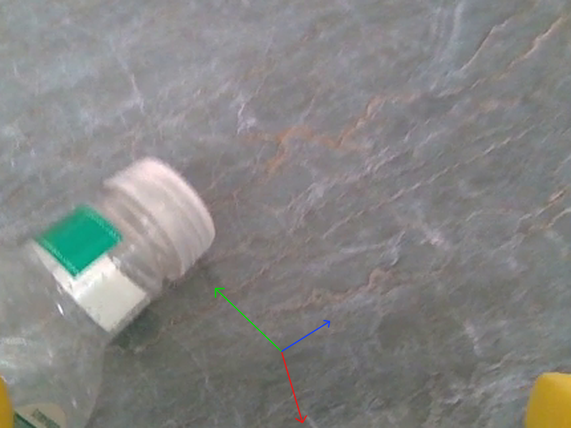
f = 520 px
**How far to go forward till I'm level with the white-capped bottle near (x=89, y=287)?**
5.6 cm

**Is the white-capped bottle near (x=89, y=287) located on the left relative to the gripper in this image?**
yes

